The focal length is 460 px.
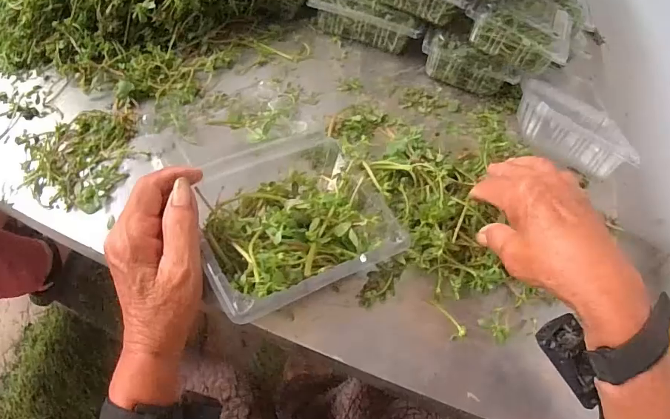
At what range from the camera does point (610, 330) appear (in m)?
0.225

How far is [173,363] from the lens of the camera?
0.868ft

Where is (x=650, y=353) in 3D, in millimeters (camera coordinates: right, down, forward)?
(193, 80, 218)

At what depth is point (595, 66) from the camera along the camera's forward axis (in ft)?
2.095

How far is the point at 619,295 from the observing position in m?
0.228

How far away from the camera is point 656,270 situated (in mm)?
960

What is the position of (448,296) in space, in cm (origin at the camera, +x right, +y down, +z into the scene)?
(8.8, 6.6, 34.0)

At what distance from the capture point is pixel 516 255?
0.920ft

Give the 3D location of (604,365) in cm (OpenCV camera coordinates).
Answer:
(16.6, 9.0, 23.3)

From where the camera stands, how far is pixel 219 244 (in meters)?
0.295

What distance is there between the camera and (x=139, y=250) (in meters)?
0.256

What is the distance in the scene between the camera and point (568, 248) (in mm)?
251
